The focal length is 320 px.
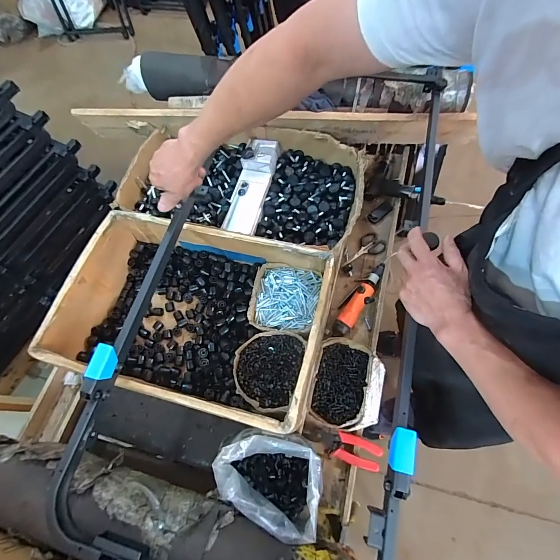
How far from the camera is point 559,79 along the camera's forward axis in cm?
21.5

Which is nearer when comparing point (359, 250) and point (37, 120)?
point (359, 250)

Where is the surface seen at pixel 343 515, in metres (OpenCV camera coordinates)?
(0.126, 0.467, 0.649)

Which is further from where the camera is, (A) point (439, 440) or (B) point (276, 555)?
(A) point (439, 440)

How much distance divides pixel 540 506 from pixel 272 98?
152.2 centimetres

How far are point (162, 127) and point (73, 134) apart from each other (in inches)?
67.12

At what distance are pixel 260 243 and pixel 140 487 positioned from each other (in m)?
0.473

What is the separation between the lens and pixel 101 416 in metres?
0.736

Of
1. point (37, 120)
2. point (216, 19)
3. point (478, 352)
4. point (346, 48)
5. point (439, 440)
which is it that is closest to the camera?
point (346, 48)

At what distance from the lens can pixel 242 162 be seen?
85.7cm

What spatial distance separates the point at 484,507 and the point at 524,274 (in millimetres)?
1209

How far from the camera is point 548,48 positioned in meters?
0.209

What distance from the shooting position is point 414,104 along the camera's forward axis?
803 millimetres

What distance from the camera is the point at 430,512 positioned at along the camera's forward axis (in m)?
1.145

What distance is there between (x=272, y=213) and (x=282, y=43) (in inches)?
18.37

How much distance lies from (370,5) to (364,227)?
65.7 cm

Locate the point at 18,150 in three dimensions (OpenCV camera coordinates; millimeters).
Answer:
(-922, -460, 1151)

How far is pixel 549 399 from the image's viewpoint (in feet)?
1.187

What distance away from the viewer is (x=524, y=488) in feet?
3.732

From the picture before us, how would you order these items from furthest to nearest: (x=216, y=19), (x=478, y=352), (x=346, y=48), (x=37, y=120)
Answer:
(x=37, y=120), (x=216, y=19), (x=478, y=352), (x=346, y=48)

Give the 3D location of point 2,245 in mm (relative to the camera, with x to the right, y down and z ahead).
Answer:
(-1014, -128, 1195)

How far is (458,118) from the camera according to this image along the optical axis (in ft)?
2.476

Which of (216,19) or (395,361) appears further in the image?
(395,361)
